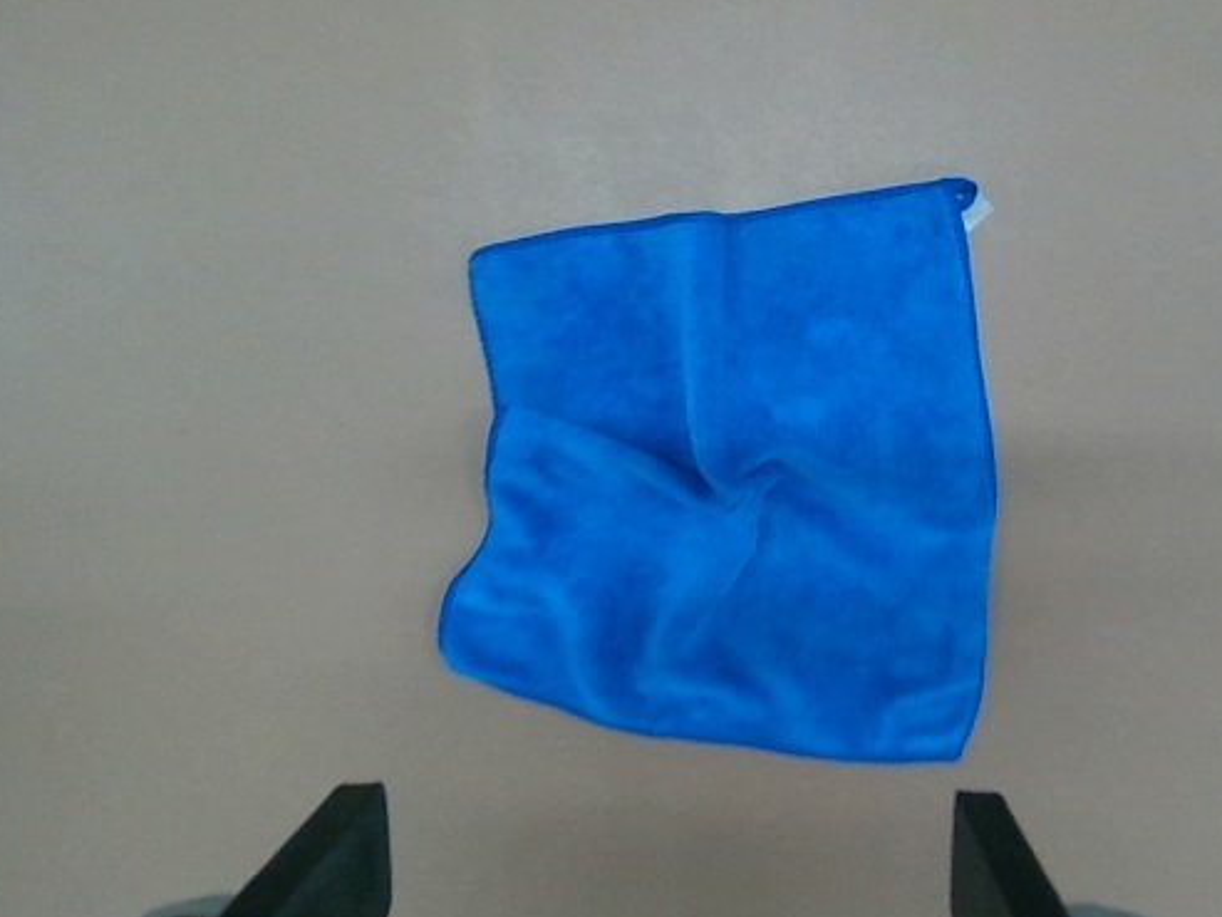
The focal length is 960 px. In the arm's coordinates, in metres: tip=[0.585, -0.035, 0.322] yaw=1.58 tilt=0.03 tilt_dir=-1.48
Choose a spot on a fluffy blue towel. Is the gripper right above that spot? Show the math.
Fluffy blue towel: at (739, 477)
Going straight down, the gripper lands at: (729, 512)
Gap right in the picture ≈ 0.005 m
Gap up in the picture ≈ 0.017 m
Picture right, in the arm's axes = (cos(yaw), sin(yaw)) = (cos(1.58), sin(1.58)) = (-0.009, 1.000)
Picture up, in the arm's axes = (-sin(yaw), cos(yaw)) = (-1.000, -0.009)
Move = gap right × picture right + gap up × picture up = 0.005 × (-0.009, 1.000) + 0.017 × (-1.000, -0.009) = (-0.017, 0.005) m
Target = tip + move = (0.585, -0.035) + (-0.017, 0.005) = (0.568, -0.030) m
Distance to move = √((-0.017)² + 0.005²) = 0.018 m
Lined up (within 0.02 m)? 0.018 < 0.02, so yes
